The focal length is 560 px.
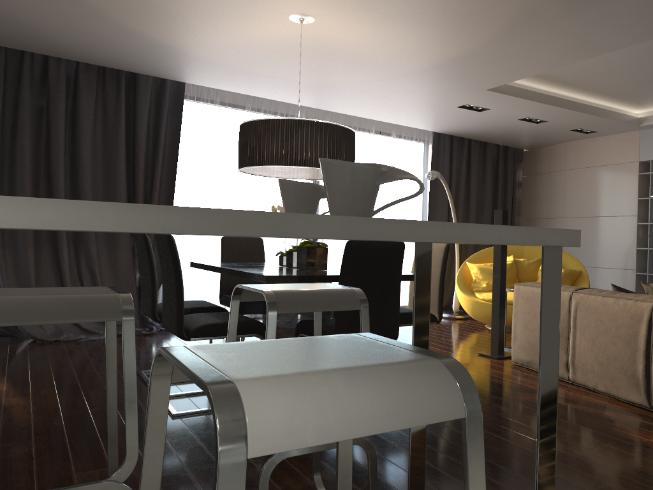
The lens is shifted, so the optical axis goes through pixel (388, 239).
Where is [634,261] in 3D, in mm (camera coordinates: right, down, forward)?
(3178, 290, 7229)

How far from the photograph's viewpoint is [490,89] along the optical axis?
562 cm

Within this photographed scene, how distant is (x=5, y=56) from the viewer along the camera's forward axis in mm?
4958

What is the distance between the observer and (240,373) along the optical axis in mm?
647

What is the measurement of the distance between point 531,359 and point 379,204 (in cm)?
398

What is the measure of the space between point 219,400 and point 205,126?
6.15 metres

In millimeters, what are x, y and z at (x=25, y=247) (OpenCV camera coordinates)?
(-3192, 74, 4932)

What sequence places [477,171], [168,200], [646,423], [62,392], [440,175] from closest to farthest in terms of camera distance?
[646,423] < [62,392] < [168,200] < [440,175] < [477,171]

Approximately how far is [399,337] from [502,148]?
4278 mm

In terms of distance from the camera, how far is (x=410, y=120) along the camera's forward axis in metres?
7.10

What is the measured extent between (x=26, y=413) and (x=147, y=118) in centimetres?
348

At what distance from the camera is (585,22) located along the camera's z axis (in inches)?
151

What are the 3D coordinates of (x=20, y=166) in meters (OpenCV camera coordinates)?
(-3.24, -0.65, 4.94)

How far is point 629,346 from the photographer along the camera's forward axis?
3.40 m

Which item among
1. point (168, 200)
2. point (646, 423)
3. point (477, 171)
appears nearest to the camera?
point (646, 423)

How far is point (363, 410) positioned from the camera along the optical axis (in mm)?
642

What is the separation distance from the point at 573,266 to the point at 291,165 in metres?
4.26

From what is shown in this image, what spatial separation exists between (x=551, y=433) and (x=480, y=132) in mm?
6751

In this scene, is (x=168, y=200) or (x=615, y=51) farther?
(x=168, y=200)

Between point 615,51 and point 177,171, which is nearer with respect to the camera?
point 615,51

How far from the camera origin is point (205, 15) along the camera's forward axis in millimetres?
3922

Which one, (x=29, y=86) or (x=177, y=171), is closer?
(x=29, y=86)

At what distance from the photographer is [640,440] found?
9.26 ft
